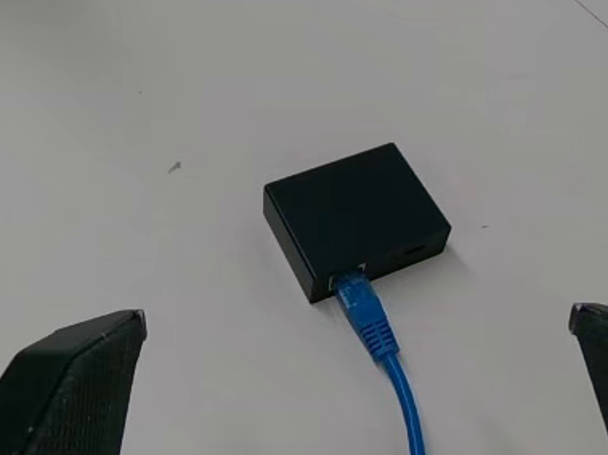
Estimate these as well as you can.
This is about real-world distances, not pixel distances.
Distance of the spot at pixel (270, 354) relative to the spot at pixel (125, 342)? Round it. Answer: 5 inches
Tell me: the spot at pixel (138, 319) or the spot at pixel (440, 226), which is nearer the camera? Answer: the spot at pixel (138, 319)
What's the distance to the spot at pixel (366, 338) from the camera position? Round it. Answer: 8 inches
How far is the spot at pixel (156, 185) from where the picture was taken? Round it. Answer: 10 inches
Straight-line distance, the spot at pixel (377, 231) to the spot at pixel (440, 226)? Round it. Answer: 1 inch
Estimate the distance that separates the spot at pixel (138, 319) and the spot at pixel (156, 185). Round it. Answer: 6 inches
